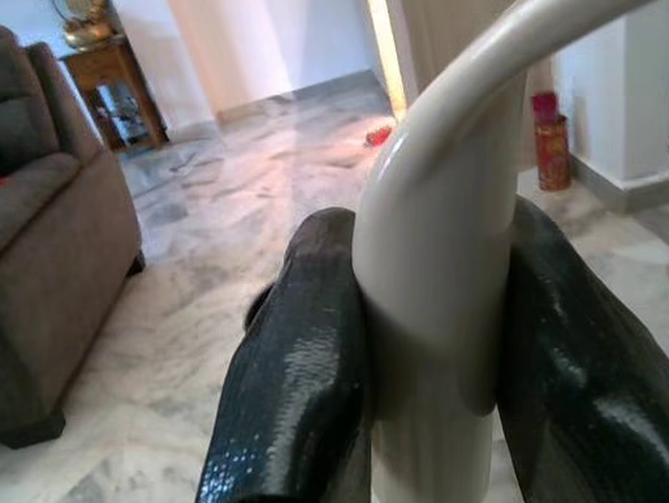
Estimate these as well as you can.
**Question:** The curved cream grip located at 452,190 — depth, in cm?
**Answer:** approx. 5.8 cm

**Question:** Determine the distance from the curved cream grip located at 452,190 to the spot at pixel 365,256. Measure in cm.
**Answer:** approx. 1.4 cm

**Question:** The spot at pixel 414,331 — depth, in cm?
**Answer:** approx. 6.8 cm

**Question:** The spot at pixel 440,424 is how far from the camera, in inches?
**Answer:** approx. 3.1 in

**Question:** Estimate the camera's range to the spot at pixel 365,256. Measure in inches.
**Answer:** approx. 2.6 in

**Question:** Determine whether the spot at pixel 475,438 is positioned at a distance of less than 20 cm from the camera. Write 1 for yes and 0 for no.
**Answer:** 1

